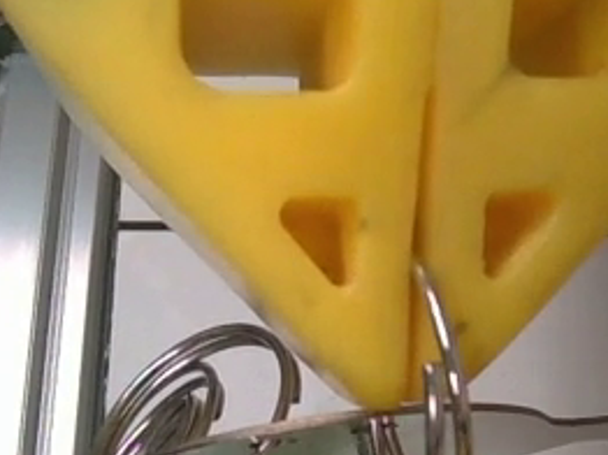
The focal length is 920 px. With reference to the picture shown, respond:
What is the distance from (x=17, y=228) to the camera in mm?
342

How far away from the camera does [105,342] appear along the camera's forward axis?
328 mm

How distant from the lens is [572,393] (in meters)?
0.32

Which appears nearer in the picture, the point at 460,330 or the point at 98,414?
the point at 460,330

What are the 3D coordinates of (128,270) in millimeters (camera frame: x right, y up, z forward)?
(-63, -16, 336)

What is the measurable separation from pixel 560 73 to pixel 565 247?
0.66 inches

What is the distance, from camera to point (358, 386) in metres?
0.06

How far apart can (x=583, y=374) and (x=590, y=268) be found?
0.138 feet

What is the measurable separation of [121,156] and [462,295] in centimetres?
2.4

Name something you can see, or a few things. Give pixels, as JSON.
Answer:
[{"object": "keyring", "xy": [444, 425]}]

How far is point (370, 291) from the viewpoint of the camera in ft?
0.19

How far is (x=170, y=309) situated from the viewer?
33.0cm

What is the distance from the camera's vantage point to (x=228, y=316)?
32.9 centimetres

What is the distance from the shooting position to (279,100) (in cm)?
5.5

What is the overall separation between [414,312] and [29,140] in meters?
0.32

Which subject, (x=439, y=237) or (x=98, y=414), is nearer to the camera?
(x=439, y=237)

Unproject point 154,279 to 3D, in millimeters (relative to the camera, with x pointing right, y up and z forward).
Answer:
(-54, -19, 335)
